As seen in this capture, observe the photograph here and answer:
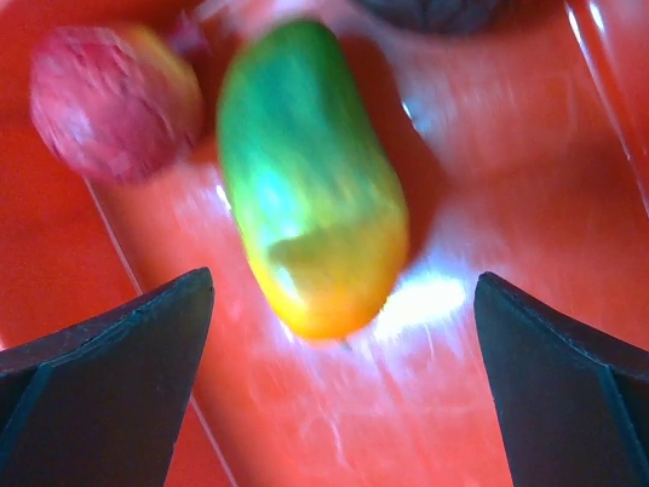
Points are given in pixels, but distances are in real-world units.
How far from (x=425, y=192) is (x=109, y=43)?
13.6 cm

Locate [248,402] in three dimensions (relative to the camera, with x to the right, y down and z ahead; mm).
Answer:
(-42, 88, 271)

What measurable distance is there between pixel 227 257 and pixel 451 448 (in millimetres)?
144

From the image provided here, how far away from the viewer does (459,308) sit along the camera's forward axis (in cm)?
20.2

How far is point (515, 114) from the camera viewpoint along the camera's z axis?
0.170 meters

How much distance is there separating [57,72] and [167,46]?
4.2 cm

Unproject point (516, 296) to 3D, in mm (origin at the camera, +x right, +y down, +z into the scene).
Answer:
(48, 13, 116)

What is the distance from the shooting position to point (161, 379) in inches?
4.62

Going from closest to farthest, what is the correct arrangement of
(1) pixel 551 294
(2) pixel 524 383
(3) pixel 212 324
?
1. (2) pixel 524 383
2. (1) pixel 551 294
3. (3) pixel 212 324

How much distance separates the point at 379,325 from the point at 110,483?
0.466 feet

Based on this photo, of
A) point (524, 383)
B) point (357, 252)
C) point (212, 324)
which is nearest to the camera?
point (524, 383)

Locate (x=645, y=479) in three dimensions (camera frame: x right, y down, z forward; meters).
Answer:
(0.043, 0.031, 0.061)

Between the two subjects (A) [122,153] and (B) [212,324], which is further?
(B) [212,324]

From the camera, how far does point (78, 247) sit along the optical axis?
0.262 metres

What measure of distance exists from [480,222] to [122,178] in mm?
147

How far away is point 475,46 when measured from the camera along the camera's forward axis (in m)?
0.169

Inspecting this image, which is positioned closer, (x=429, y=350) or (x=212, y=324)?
(x=429, y=350)

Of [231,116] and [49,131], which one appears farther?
[49,131]

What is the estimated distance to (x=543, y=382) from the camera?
0.091 m

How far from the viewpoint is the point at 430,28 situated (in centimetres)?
13.4

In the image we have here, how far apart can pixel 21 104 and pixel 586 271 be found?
26.7 cm

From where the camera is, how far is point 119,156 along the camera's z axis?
0.624ft

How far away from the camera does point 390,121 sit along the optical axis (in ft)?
0.628
